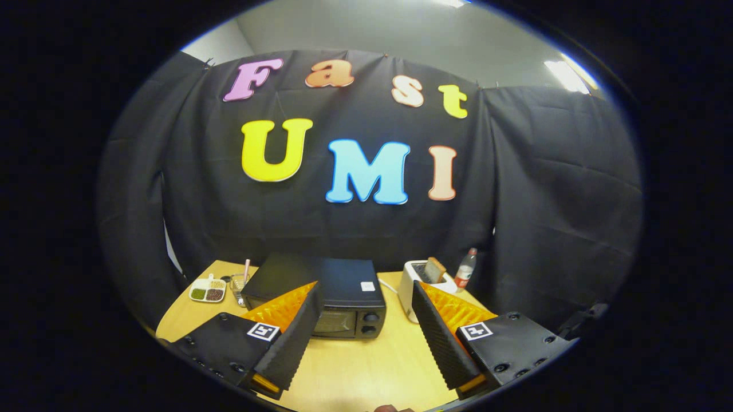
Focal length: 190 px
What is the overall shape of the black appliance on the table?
The black appliance is box-shaped, with a flat top.
Camera-to-bottle at <465, 269> range?
about 60.7 cm
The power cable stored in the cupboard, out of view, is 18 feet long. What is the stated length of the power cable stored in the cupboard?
The power cable is stated to be 18 feet long.
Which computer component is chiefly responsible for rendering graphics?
The graphics processing unit (GPU)
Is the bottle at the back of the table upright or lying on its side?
Upright
Estimate, in the real 3D scene, the distance from the bottle at <465, 269> to the black toaster oven at <338, 297>.
about 49.3 cm
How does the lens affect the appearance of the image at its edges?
The image has a strong fisheye distortion, with black areas surrounding the rounded view.
Depth of the black toaster oven at <338, 297> from the viewer?
about 35.4 cm
